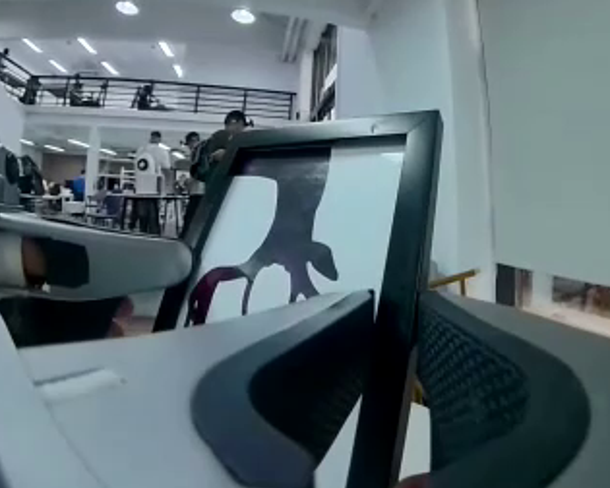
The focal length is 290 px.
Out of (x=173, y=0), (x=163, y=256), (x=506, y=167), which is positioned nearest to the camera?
(x=163, y=256)

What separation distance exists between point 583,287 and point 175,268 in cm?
143.5

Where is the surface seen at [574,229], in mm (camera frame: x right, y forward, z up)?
(947, 789, -19)

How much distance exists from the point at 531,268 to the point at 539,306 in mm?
326

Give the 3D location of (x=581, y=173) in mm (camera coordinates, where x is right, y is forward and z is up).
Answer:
(949, 709, 181)

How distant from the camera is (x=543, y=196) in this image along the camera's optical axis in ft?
2.96

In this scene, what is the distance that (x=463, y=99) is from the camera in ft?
3.64

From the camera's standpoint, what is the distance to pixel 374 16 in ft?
6.24

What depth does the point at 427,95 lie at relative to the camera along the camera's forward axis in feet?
4.34

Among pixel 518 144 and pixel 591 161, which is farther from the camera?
pixel 518 144

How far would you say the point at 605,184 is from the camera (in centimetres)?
62.8

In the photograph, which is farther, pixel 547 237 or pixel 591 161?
pixel 547 237

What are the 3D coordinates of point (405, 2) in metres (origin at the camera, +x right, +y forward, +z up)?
(0.576, 1.396, 1.551)

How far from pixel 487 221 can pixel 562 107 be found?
0.64m

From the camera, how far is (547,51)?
70.1cm

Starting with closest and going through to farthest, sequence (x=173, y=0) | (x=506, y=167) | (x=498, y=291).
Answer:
(x=506, y=167) → (x=498, y=291) → (x=173, y=0)

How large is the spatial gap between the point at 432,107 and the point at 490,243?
0.76m

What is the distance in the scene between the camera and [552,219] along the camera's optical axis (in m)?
0.88

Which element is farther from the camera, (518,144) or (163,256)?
(518,144)

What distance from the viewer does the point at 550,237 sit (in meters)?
0.90

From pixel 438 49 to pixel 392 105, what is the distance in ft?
2.01

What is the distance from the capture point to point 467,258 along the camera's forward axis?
48.55 inches

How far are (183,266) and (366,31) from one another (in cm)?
271.2
